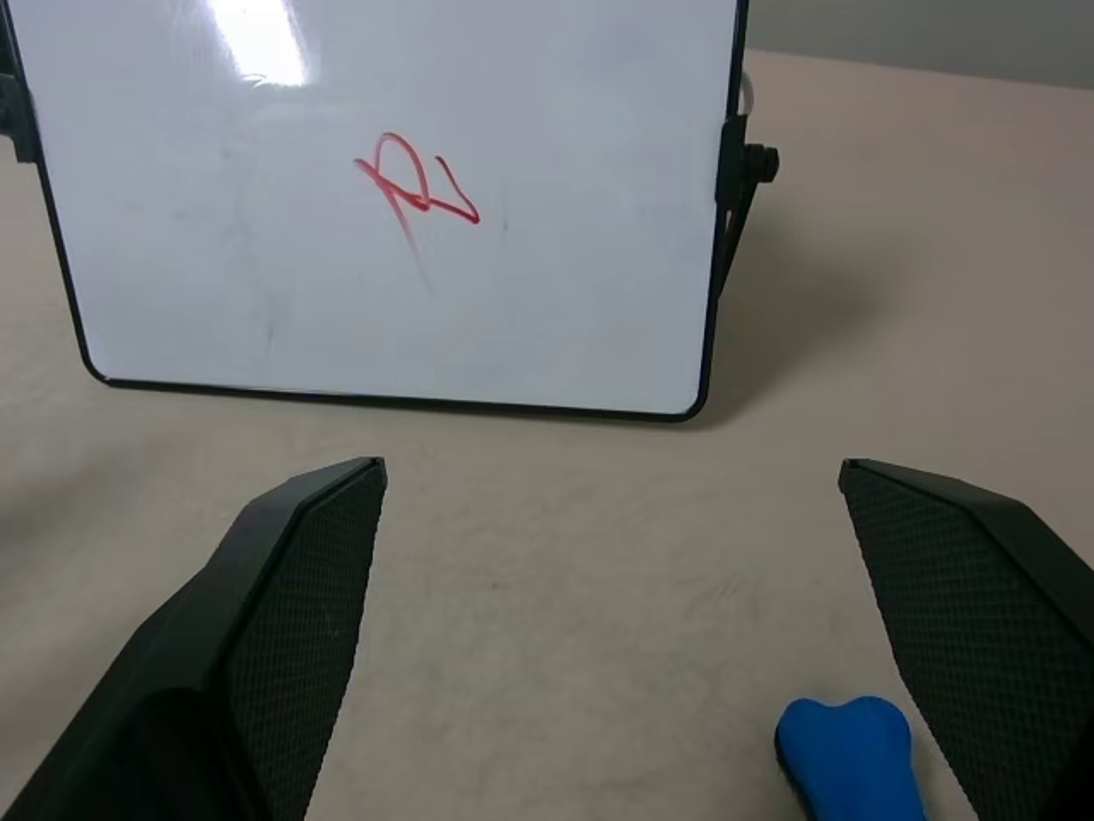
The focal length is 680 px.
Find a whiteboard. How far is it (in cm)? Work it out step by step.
Pixel: (248, 252)
Endpoints: (53, 207), (715, 207)
Apparent size = 715 − 53 = 662 px
Physical size ≈ 27.9 cm
Distance from the camera = focal length × physical size / apparent size = 680 × 27.9 / 662 = 28.7 cm
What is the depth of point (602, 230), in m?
0.266
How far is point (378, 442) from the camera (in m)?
0.292
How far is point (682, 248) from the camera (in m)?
0.266
